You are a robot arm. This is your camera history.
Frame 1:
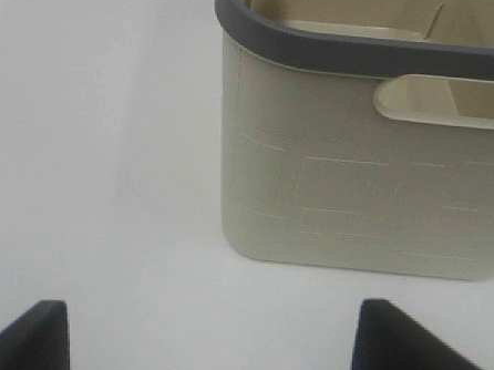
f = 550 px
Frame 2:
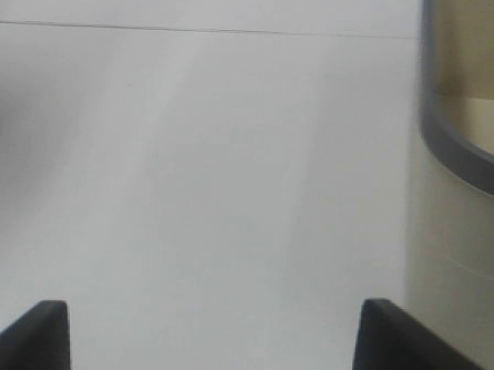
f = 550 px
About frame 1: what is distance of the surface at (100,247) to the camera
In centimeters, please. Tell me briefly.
Approximately 41.0 centimetres.

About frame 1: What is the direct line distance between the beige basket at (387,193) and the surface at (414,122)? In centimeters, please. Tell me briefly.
The distance is about 6.2 centimetres.

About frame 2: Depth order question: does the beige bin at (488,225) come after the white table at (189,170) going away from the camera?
no

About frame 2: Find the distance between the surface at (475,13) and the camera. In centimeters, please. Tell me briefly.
54.0 centimetres or so.

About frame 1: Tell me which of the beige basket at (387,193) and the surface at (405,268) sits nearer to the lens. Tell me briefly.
The beige basket at (387,193) is the nearer one.

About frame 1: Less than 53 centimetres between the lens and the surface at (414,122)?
yes

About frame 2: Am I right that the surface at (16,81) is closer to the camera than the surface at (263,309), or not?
no

